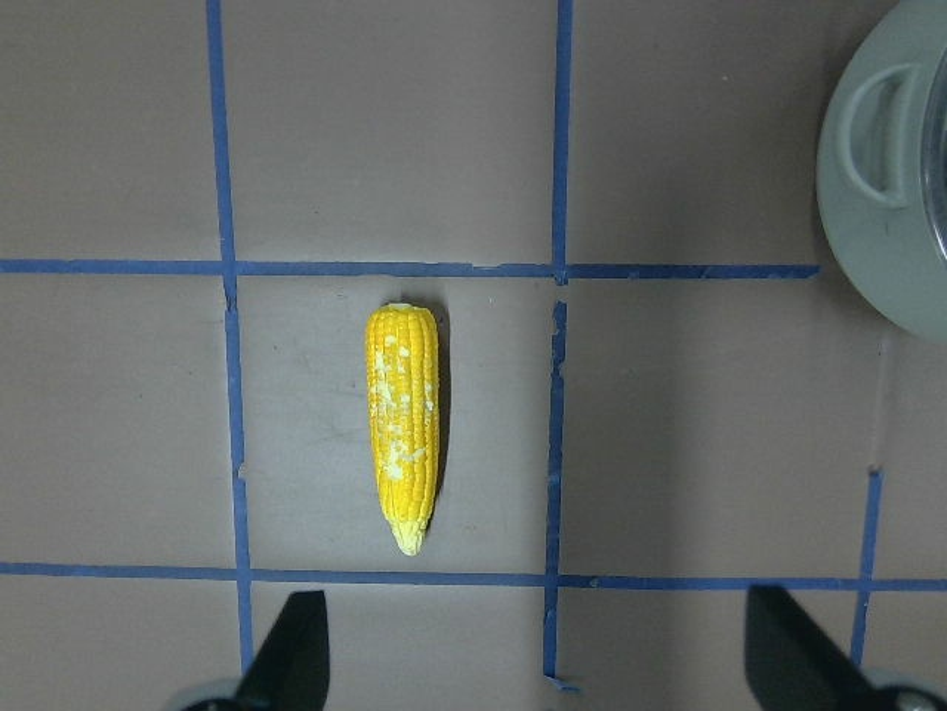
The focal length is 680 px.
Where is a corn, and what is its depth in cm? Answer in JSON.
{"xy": [403, 329], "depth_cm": 46.7}
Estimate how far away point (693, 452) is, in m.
0.51
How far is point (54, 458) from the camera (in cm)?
52.5
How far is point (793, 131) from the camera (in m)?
0.47
